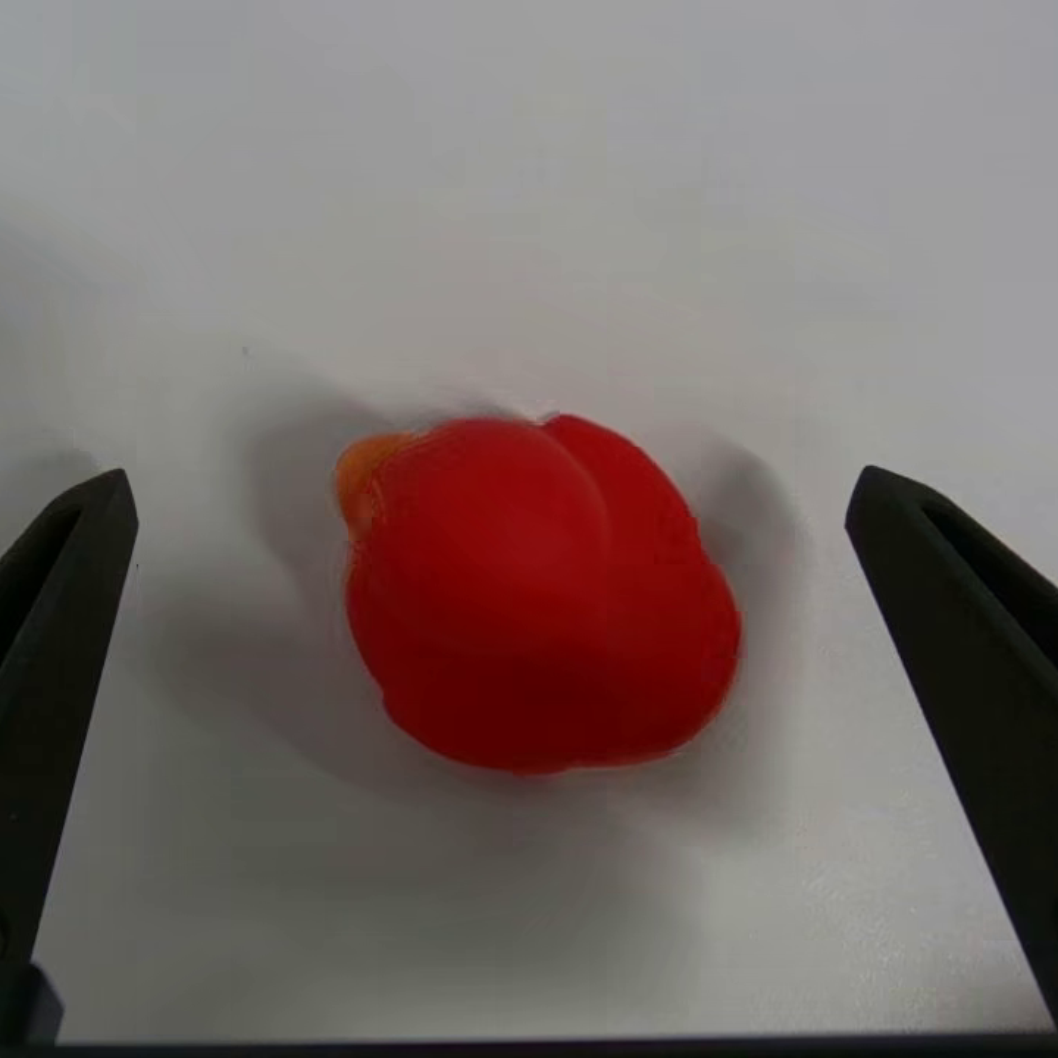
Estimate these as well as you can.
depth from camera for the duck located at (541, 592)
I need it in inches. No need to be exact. about 4 inches
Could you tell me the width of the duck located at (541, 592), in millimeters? about 46 millimeters
